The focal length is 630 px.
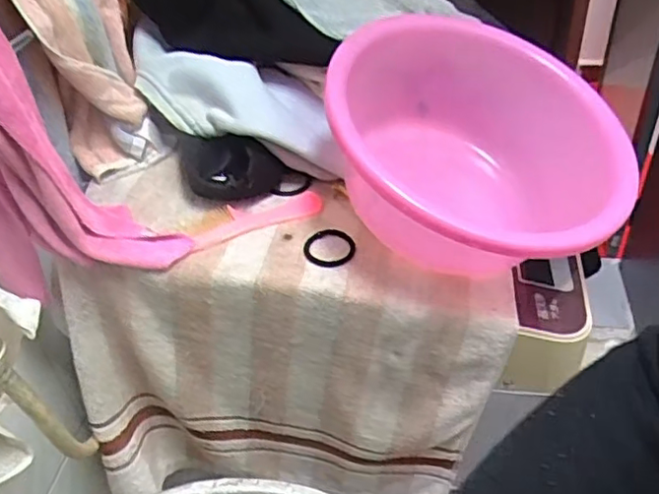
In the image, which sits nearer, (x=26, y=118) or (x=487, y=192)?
(x=26, y=118)

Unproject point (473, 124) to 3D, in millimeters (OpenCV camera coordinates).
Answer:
(180, -153, 785)

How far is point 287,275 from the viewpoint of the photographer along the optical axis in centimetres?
65.9

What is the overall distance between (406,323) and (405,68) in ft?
0.991

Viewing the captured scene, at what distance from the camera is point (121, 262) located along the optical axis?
25.44 inches

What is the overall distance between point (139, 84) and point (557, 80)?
0.498 meters

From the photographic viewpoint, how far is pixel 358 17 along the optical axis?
76.2cm

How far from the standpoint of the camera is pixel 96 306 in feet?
2.273

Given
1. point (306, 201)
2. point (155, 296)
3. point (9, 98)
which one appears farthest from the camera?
point (306, 201)

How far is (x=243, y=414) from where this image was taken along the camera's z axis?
0.780 metres

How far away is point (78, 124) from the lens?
73.6 centimetres

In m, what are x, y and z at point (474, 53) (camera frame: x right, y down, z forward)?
(0.169, -0.226, 0.731)

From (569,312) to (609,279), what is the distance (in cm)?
120.4

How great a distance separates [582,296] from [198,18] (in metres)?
0.586

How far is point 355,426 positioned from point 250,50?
49.2 cm

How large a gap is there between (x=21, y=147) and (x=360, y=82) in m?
0.368

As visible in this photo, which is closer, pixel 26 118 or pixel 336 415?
pixel 26 118

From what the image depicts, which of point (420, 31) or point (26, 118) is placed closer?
point (26, 118)

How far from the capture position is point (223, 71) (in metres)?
0.762

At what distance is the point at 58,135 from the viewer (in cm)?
72.8

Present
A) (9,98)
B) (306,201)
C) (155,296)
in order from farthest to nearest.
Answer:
1. (306,201)
2. (155,296)
3. (9,98)

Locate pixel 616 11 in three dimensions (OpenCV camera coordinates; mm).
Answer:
(1055, -868, 2309)

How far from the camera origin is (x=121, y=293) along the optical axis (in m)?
0.675
